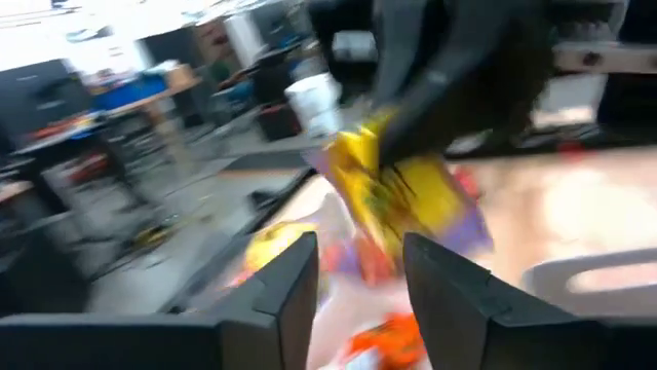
The distance from the fingertips to the yellow candy at pixel <395, 190> is 1.3 in.
